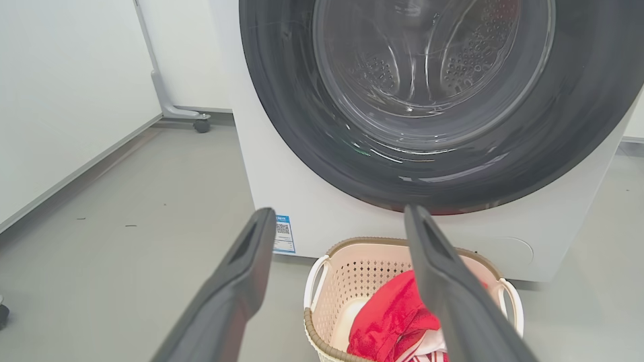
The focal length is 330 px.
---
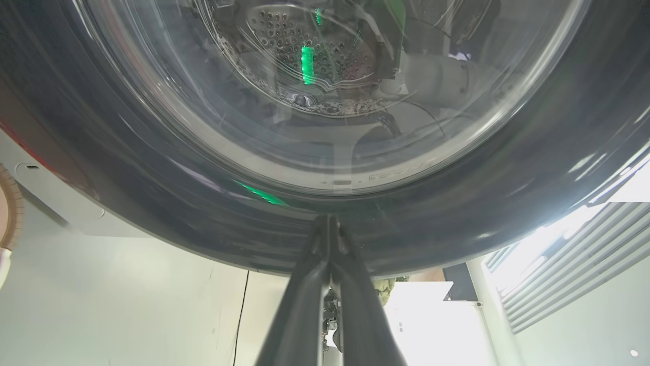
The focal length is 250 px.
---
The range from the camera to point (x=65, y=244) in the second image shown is 0.374 m.
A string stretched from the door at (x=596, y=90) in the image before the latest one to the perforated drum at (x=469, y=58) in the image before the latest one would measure 0.154 m.
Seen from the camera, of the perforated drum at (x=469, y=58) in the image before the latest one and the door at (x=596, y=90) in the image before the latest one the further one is the perforated drum.
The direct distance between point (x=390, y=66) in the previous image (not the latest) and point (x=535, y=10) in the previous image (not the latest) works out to 0.195 m.
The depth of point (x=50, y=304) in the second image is 0.344 m.
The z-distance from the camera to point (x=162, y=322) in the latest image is 0.591 m.
